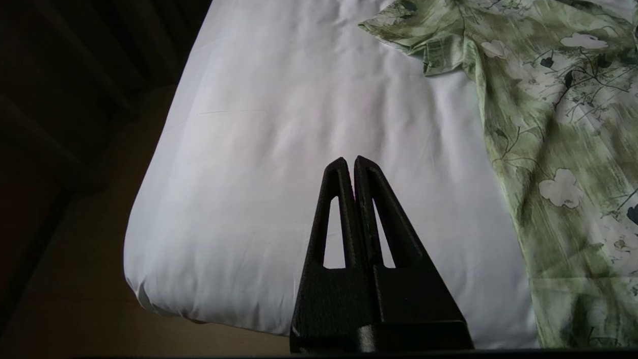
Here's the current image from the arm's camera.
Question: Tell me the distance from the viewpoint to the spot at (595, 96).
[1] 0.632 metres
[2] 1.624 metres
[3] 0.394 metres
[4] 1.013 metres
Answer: [3]

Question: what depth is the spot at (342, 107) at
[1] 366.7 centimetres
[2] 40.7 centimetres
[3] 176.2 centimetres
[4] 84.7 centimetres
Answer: [2]

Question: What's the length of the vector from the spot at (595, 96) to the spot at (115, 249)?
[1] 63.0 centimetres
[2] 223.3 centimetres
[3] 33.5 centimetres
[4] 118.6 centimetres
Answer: [4]

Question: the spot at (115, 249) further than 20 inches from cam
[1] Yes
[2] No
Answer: [1]

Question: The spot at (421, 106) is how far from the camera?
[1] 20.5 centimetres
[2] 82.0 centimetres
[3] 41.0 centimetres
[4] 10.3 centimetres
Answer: [3]

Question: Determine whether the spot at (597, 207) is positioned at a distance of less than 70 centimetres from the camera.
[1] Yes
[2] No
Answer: [1]

